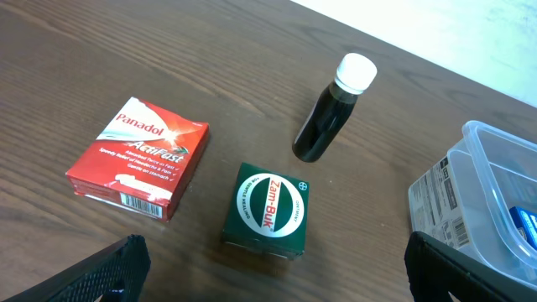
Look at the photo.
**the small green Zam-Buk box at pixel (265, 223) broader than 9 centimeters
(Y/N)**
N.

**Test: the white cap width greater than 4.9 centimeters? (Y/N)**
N.

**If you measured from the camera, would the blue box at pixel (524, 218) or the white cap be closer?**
The white cap.

